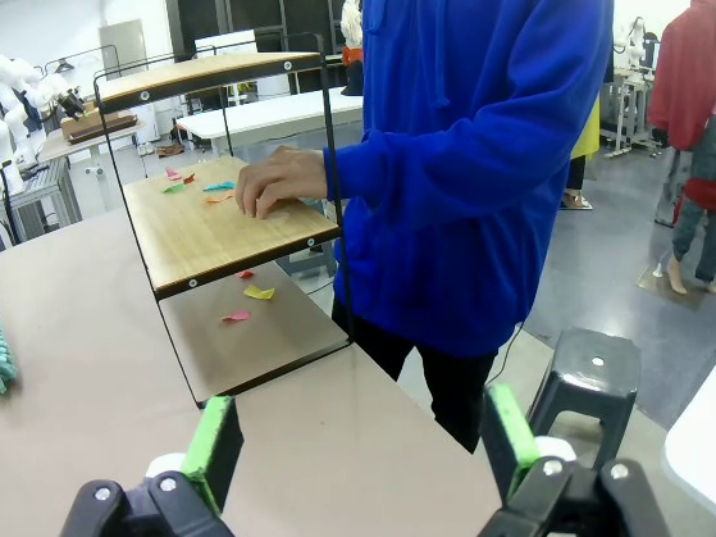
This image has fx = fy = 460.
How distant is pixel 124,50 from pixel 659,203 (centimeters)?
622.9 cm

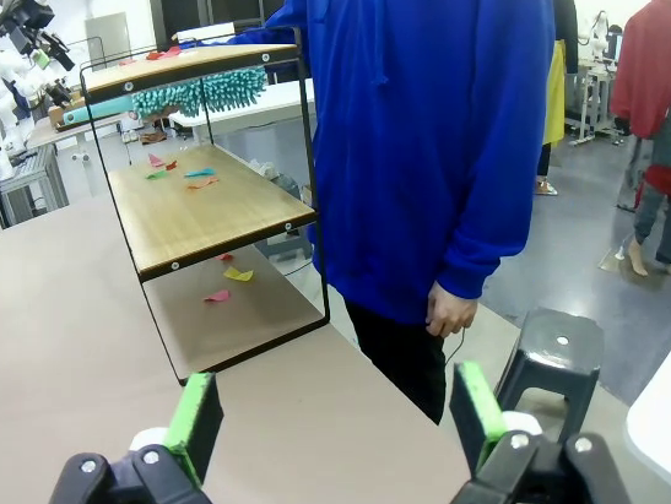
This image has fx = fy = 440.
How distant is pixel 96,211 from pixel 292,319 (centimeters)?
68.6 cm

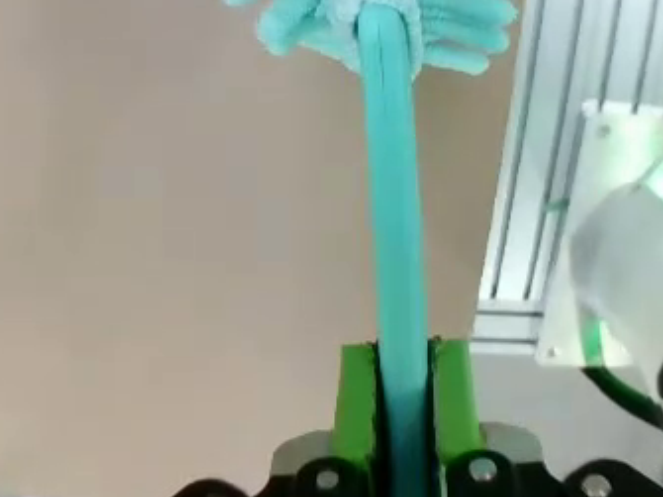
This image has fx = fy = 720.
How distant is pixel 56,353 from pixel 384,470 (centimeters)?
39.9 cm

